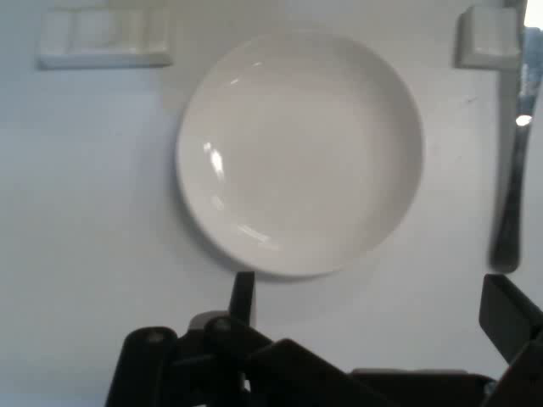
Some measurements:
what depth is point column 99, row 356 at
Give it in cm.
38.1 centimeters.

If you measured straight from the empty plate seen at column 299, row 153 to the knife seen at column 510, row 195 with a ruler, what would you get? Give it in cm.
15.9 centimeters.

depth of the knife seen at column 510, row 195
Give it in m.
0.382 meters.

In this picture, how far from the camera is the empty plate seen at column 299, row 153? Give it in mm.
390 millimeters.

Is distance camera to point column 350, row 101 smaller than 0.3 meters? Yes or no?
No.

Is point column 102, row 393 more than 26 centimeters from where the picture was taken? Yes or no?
Yes.

